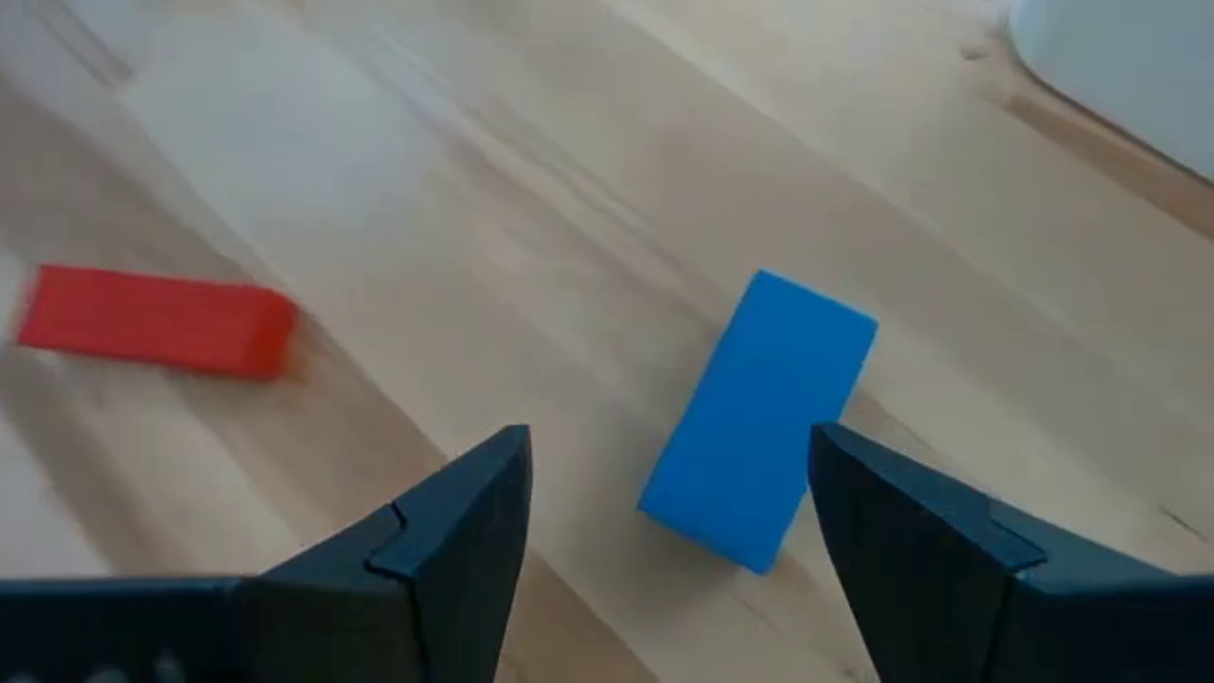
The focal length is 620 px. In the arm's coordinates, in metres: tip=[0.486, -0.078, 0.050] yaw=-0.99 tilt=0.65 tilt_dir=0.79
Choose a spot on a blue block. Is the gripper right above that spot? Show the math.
Blue block: at (759, 418)
Spot straight below the gripper: (686, 460)
Error right in the image ≈ 0.015 m
Error up in the image ≈ 0.009 m
Image right, in the arm's axes = (cos(yaw), sin(yaw)) = (cos(-0.99), sin(-0.99)) = (0.549, -0.836)
Image up, in the arm's axes = (-sin(yaw), cos(yaw)) = (0.836, 0.549)
Move = error right * image right + error up * image up = 0.015 * (0.549, -0.836) + 0.009 * (0.836, 0.549) = (0.016, -0.008) m
Target = tip + move = (0.486, -0.078) + (0.016, -0.008) = (0.502, -0.086) m
Distance to move = sqrt(0.016^2 + (-0.008)^2) = 0.018 m
Lined up (within 0.02 m)? 0.018 < 0.02, so yes
